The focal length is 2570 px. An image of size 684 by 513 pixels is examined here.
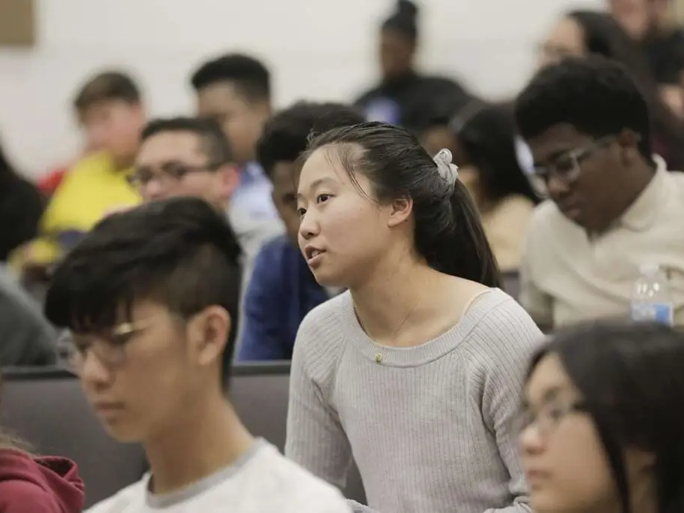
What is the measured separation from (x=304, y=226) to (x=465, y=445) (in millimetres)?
433

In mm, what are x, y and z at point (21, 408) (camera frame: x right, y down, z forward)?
(-702, 332, 5619)

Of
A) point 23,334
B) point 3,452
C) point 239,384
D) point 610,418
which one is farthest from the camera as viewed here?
point 23,334

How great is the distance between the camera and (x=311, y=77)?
529 inches

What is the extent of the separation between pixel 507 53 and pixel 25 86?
252 centimetres

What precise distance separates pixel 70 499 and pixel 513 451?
0.69 m

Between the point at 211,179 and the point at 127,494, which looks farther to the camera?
the point at 211,179

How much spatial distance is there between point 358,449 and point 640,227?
5.21 feet

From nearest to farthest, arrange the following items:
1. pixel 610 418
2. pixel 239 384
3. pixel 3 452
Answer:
pixel 610 418 → pixel 3 452 → pixel 239 384

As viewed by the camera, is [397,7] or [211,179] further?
[397,7]

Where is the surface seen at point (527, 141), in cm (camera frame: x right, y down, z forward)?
(41, -26, 571)

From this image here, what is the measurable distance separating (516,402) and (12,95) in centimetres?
860

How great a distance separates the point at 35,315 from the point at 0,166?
7.55 feet

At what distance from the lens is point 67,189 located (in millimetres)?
9534

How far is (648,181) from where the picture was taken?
18.8ft

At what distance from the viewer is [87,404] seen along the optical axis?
18.4ft

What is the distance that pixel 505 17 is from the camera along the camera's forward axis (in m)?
13.1

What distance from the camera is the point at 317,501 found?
2899mm

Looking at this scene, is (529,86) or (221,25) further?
(221,25)

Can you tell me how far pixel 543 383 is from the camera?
298 cm

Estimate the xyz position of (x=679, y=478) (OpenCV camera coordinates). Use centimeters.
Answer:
(38, 25, 293)

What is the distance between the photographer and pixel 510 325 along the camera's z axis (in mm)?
4046

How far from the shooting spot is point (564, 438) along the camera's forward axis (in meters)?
2.87
